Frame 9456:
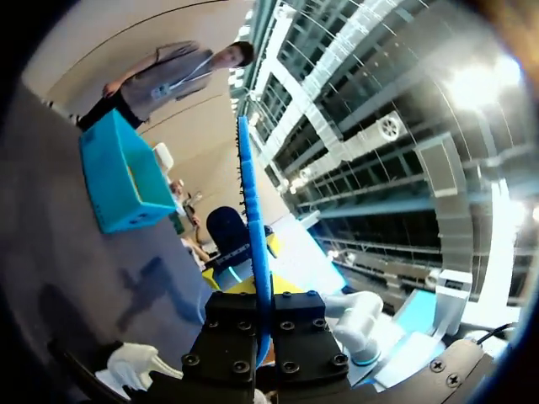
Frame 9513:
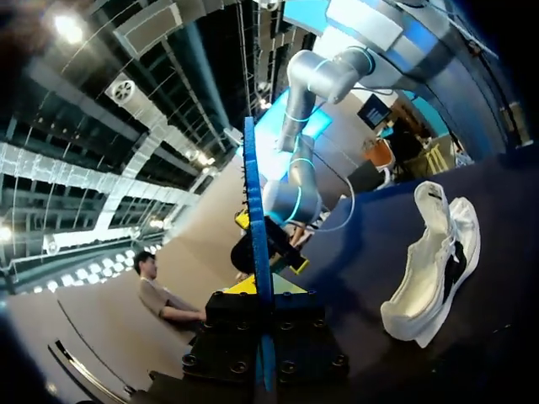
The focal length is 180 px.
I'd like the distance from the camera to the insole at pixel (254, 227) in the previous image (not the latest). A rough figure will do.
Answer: ~0.1 meters.
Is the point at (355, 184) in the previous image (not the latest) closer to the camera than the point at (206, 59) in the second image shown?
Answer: Nope.
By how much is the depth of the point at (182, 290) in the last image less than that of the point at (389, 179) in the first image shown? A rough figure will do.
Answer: 1.8 meters.
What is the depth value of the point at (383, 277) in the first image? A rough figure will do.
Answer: ~4.9 meters.
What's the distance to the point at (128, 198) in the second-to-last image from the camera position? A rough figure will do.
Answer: ~0.3 meters.
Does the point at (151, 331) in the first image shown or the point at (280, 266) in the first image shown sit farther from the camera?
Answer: The point at (280, 266) in the first image shown.
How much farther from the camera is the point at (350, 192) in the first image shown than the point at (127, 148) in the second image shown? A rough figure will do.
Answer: 2.0 meters.
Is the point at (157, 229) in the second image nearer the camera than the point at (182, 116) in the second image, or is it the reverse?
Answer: The point at (182, 116) in the second image.
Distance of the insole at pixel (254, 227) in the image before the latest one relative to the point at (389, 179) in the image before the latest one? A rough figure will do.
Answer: ~5.0 meters.
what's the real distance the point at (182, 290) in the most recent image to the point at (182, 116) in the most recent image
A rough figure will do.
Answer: ~4.5 meters.
